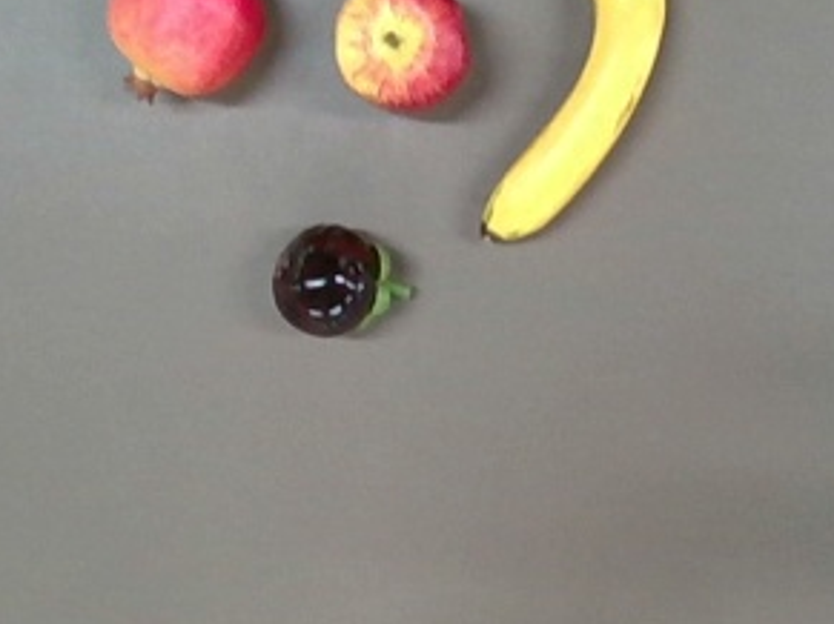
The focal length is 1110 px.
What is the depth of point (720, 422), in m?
0.65
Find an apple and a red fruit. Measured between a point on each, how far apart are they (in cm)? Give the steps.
Apple: pixel (402, 32), depth ≈ 55.8 cm
Red fruit: pixel (184, 15), depth ≈ 56.1 cm
Gap in the image plane ≈ 11.1 cm
Depth gap = 56.1 − 55.8 = 0.3 cm
Distance = √(gap in the image plane² + depth gap²) = √(11.1² + 0.3²) = 11.1 cm
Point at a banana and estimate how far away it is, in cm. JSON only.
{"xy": [543, 181], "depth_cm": 59.5}
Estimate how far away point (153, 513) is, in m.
0.67
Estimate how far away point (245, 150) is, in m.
0.64
